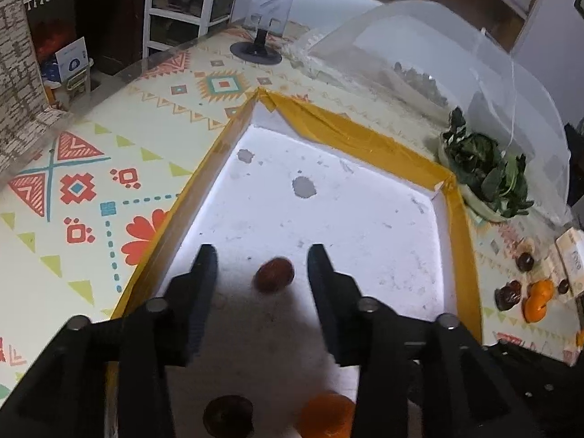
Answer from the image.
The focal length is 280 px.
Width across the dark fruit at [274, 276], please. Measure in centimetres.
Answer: 2.6 centimeters
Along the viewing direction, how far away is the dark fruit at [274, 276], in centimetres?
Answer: 15.6 centimeters
